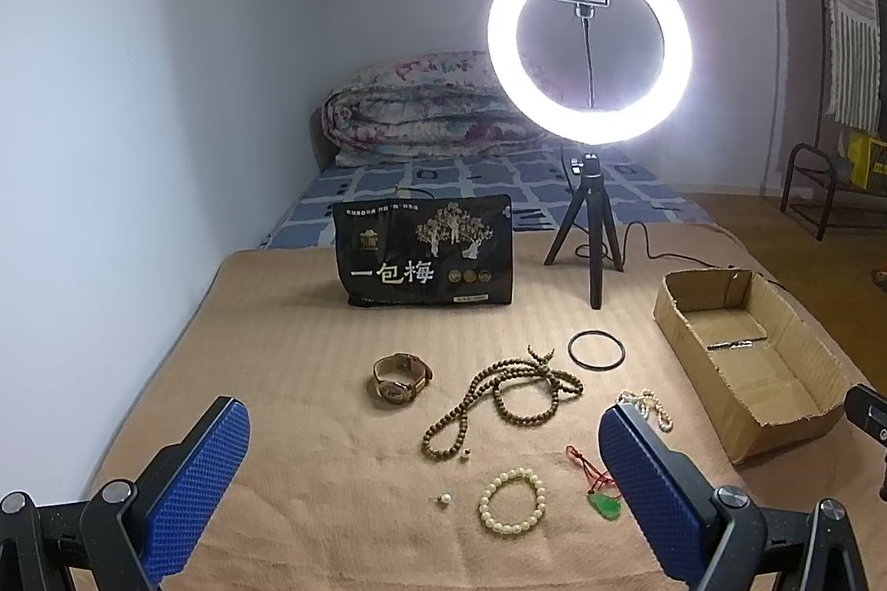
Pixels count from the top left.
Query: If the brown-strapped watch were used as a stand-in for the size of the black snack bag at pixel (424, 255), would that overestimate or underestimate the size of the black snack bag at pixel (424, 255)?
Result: underestimate
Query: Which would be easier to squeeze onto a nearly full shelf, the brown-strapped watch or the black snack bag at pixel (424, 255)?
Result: the brown-strapped watch
